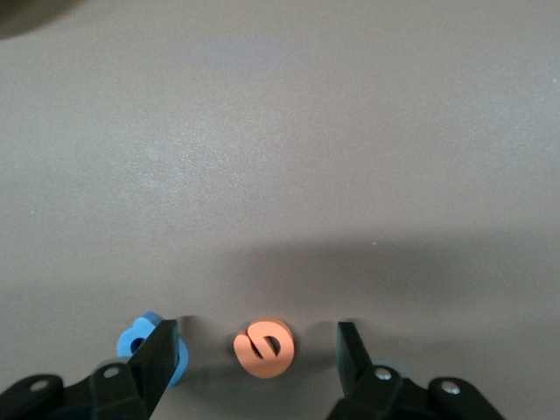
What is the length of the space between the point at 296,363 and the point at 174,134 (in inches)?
4.82

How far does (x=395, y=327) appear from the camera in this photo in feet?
0.513

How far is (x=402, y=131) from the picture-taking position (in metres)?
0.157

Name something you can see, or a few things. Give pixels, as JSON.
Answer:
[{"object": "small blue foam letter", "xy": [140, 343]}]

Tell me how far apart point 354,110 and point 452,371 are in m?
0.129

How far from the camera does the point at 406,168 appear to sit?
6.19 inches

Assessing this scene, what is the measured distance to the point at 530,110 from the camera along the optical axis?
0.155 m

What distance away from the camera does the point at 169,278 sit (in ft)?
0.526

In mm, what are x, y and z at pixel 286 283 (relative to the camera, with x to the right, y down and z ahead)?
(2, 34, 158)

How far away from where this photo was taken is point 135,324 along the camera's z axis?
0.508 feet

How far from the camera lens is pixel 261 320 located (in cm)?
15.6

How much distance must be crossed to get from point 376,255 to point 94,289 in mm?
135

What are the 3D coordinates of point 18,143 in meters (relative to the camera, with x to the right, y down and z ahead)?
(-0.128, -0.033, 0.163)

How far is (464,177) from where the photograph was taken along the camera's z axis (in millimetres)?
156

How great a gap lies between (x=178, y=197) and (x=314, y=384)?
109 millimetres
